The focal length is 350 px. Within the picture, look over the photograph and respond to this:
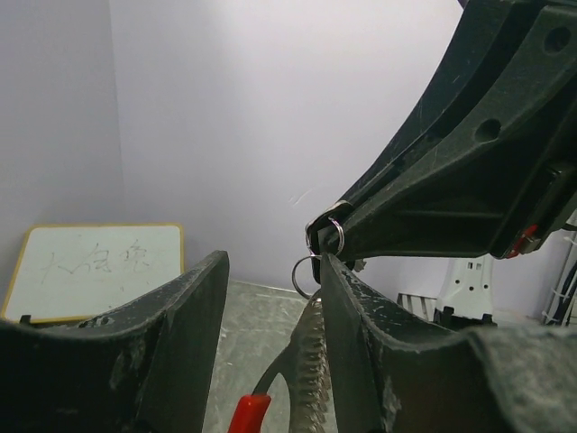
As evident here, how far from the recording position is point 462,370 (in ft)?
0.11

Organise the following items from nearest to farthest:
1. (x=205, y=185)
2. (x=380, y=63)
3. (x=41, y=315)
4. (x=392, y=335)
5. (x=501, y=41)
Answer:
(x=392, y=335)
(x=501, y=41)
(x=41, y=315)
(x=380, y=63)
(x=205, y=185)

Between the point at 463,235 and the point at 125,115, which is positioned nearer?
the point at 463,235

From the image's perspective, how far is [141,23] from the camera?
0.77 metres

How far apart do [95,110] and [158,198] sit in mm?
241

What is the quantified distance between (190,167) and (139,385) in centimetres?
81.4

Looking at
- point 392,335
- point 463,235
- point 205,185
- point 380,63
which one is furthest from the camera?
point 205,185

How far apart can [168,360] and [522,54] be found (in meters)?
0.15

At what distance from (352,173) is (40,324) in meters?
0.65

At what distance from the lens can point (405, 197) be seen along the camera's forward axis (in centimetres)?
14.6

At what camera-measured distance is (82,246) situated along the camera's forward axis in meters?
0.70

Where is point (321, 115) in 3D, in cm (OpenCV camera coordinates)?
(7.0, -21.6, 73.5)

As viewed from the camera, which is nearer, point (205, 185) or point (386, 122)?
point (386, 122)

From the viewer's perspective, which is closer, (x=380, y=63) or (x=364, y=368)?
(x=364, y=368)

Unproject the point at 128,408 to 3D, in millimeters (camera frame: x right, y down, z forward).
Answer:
(-29, 34, 64)

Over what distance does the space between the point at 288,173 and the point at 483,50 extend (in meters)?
0.66

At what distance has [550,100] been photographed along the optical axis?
4.85 inches

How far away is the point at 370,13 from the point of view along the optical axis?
661 millimetres

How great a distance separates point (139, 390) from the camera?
0.07 meters

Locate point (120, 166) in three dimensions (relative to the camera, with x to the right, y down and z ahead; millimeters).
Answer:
(-421, -132, 884)

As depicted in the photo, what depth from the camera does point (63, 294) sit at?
0.63 m

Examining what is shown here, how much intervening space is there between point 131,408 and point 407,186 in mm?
117

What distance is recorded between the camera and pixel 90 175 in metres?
0.81
